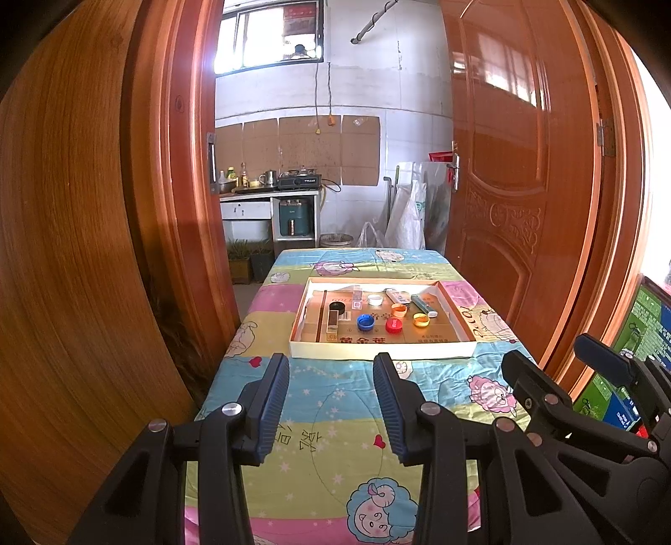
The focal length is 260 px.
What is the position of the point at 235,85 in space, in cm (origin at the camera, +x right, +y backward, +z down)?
(-92.4, -169.9, -195.1)

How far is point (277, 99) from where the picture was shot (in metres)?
1.79

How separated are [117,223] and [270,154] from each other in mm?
2227

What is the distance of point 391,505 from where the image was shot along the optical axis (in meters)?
0.19

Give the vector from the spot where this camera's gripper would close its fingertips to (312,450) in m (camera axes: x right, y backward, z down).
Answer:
(-0.023, -0.121, 0.143)

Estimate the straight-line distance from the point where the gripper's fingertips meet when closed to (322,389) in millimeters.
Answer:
227

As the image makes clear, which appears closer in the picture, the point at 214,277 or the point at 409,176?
the point at 214,277

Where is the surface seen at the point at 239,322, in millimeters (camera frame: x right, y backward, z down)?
(-183, -477, 56)

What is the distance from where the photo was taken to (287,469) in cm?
22.8

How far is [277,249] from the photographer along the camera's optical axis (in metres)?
1.98

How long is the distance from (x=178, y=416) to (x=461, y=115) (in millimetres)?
1400

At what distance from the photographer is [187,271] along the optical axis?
309mm

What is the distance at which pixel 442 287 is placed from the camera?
1.752ft

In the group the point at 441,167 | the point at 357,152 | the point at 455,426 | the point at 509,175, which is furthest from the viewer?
the point at 357,152

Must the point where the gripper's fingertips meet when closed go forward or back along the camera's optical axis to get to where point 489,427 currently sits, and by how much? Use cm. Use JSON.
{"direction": "back", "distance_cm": 6.2}

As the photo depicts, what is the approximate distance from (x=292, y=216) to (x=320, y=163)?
61.0 cm

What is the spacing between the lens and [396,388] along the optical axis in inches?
3.58

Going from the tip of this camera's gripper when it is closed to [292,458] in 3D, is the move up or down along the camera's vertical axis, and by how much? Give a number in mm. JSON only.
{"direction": "down", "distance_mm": 148}

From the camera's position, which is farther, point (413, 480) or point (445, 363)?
point (445, 363)

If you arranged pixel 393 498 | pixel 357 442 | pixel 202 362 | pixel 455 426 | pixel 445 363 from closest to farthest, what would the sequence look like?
pixel 455 426 → pixel 393 498 → pixel 357 442 → pixel 202 362 → pixel 445 363

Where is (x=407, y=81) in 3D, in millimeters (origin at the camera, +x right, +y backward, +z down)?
(669, -1681, -1921)

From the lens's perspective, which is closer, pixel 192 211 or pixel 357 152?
pixel 192 211

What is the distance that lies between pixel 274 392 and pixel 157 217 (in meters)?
0.29

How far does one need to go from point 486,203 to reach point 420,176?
1463mm

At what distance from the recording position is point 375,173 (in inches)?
83.01

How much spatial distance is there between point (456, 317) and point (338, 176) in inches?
78.80

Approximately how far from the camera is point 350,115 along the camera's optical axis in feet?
6.13
